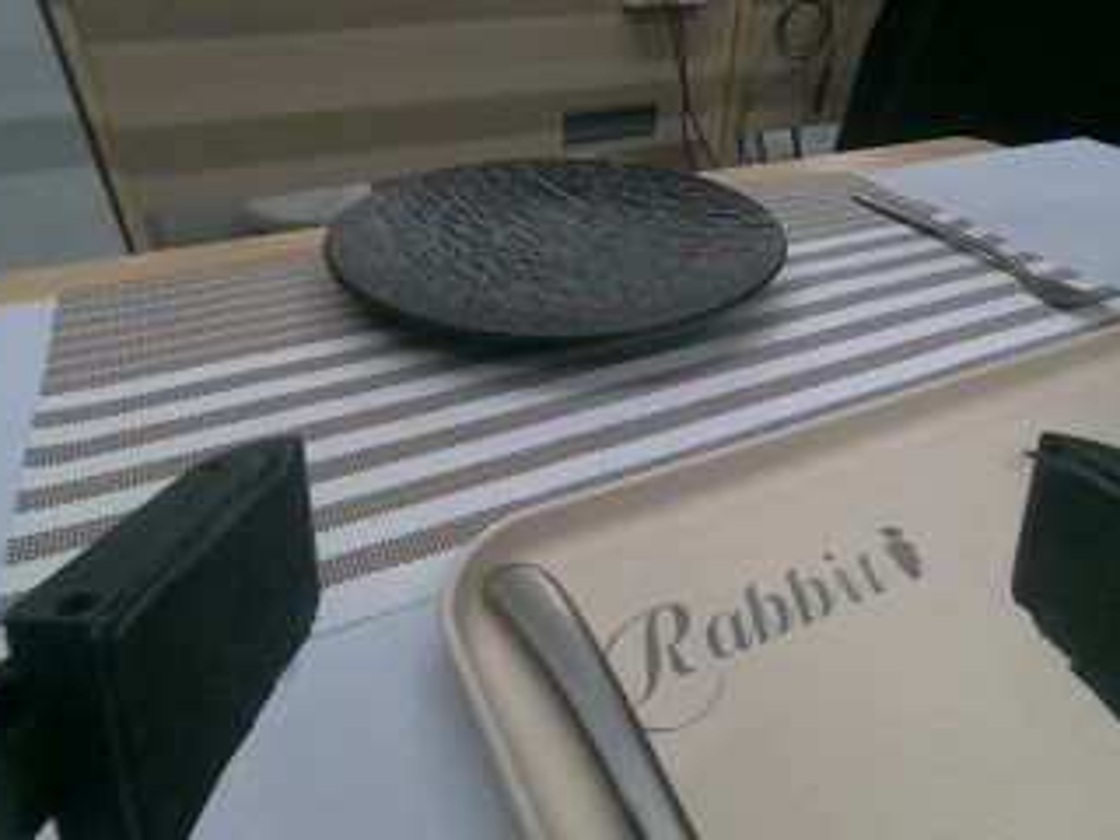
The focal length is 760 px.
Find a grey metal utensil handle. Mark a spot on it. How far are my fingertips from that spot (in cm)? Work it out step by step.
Where the fingertips would meet: pixel (647, 468), depth ≈ 11.4 cm
Grey metal utensil handle: pixel (526, 596), depth ≈ 18.9 cm
Ahead = object depth − fingertip depth = 18.9 − 11.4 = 7.5 cm
Right of the fingertips ≈ -2.3 cm
Down from the fingertips ≈ 3.7 cm
Distance = √(ahead² + right² + down²) = √(7.5² + (-2.3)² + 3.7²) = 8.7 cm
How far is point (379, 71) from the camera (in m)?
1.315
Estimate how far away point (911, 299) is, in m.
0.346
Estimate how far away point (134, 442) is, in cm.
25.0
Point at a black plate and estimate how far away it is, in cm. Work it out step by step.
Location: (551, 250)
Opposite edges: (327, 248), (785, 248)
Span in the image = 785 − 327 = 458 px
Actual span ≈ 20.1 cm
Distance from the camera = focal length × actual span / span in the image = 760 × 20.1 / 458 = 33.4 cm
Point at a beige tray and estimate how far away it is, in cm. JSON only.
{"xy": [904, 722], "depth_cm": 16.8}
